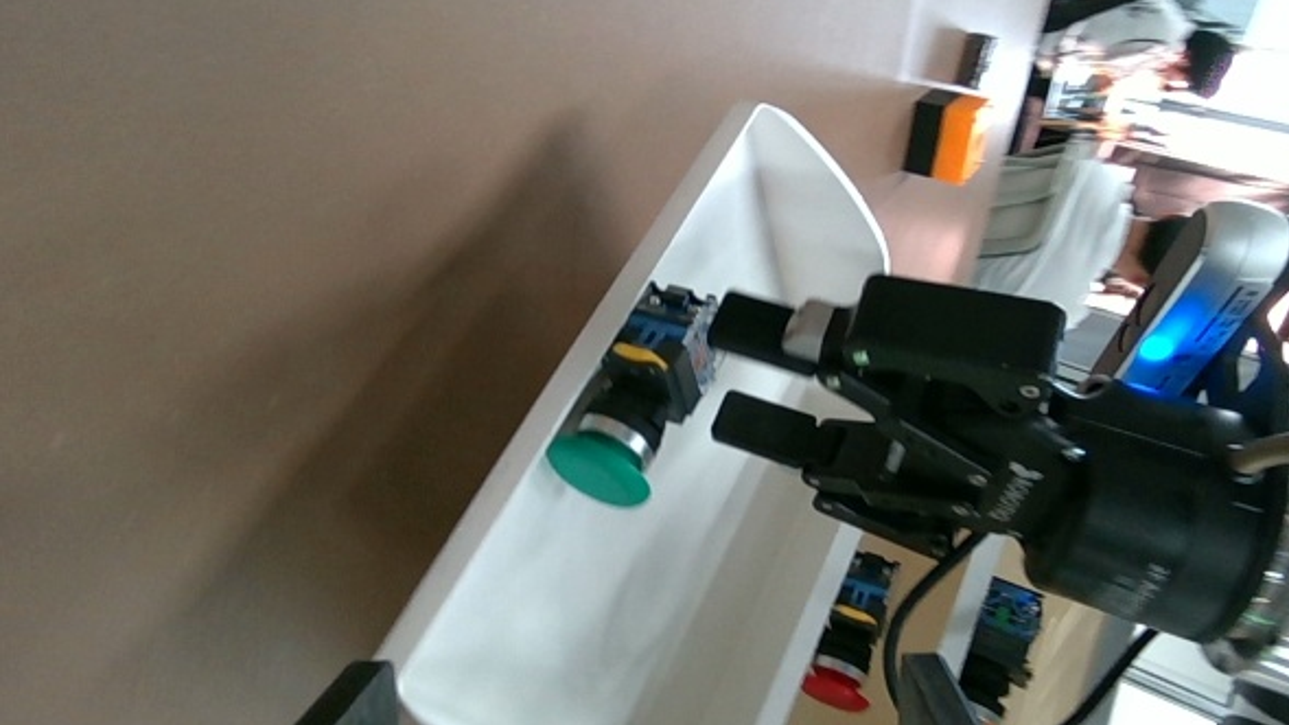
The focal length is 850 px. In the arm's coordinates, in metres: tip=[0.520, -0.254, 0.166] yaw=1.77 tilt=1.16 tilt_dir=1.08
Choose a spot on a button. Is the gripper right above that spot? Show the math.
Button: at (626, 419)
Where the gripper would land: (116, 385)
Error right in the picture ~ 0.099 m
Error up in the picture ~ -0.053 m
Picture right, in the arm's axes = (cos(yaw), sin(yaw)) = (cos(1.77), sin(1.77)) = (-0.198, 0.980)
Picture up, in the arm's axes = (-sin(yaw), cos(yaw)) = (-0.980, -0.198)
Move = error right * picture right + error up * picture up = 0.099 * (-0.198, 0.980) + (-0.053) * (-0.980, -0.198) = (0.032, 0.108) m
New position = tip + move = (0.520, -0.254) + (0.032, 0.108) = (0.552, -0.146) m
Length of the move = sqrt(0.032**2 + 0.108**2) = 0.113 m
Lined up (within 0.02 m)? 0.113 >= 0.02, so no
